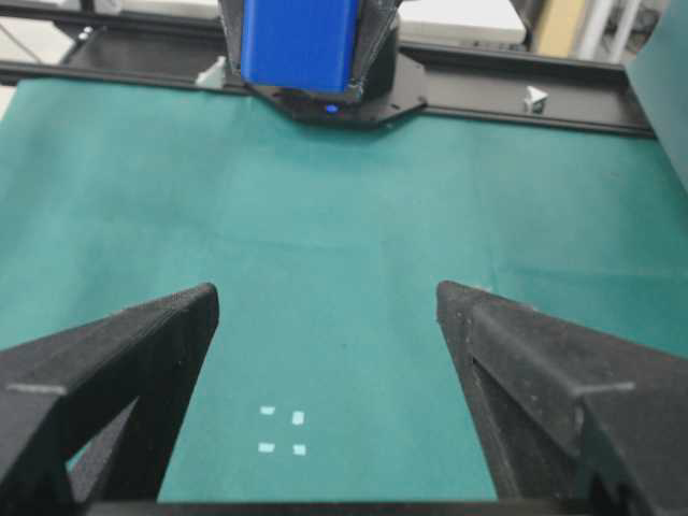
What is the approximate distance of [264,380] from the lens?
47.1cm

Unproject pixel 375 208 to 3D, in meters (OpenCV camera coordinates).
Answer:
(0.033, -0.054, 0.625)

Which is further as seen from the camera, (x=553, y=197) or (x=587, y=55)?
(x=587, y=55)

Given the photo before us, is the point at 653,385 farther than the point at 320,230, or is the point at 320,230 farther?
the point at 320,230

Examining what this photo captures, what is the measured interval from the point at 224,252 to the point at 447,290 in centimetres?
42.6

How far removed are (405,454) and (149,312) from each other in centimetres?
34.1

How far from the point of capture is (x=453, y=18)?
1.011 metres

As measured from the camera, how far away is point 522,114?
76.6 centimetres

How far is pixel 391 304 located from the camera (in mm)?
539

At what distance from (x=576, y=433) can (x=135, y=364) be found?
6.6 centimetres

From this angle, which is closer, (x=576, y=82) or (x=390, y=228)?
(x=390, y=228)

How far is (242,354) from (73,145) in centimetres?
29.1

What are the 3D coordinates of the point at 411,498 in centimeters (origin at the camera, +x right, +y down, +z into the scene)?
(4.4, 13.8, 42.0)

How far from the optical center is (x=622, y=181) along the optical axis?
71.0 centimetres

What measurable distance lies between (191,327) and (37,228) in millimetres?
465

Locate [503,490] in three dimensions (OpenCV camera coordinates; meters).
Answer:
(0.028, 0.038, 0.120)

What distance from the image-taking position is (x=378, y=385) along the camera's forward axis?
47.9 centimetres

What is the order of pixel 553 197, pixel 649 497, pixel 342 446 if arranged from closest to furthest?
1. pixel 649 497
2. pixel 342 446
3. pixel 553 197

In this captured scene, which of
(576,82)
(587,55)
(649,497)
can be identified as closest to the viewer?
(649,497)

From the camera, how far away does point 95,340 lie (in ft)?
0.361

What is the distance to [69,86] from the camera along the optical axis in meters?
0.717

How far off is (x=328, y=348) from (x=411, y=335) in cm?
6.4

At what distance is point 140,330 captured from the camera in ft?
0.380
